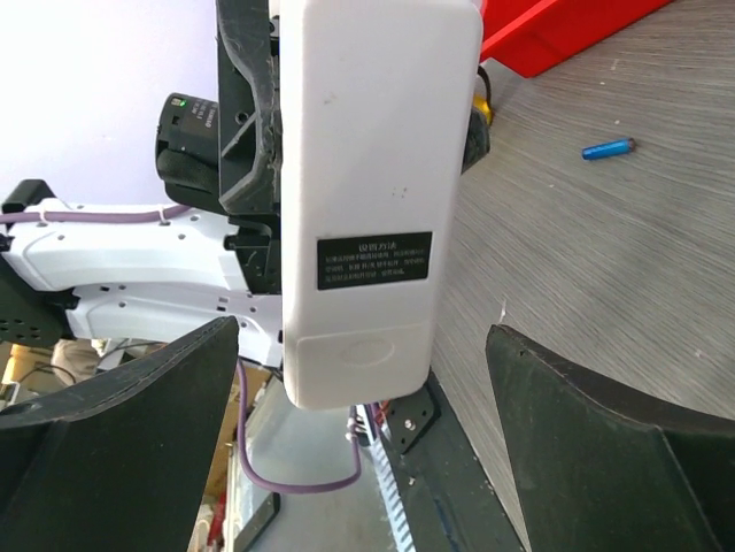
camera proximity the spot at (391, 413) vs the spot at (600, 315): The spot at (600, 315).
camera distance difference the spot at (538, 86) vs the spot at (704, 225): 21 cm.
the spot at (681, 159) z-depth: 31 cm.
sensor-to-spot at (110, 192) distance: 64 cm.
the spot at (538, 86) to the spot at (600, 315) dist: 29 cm.
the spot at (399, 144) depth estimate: 12 cm.
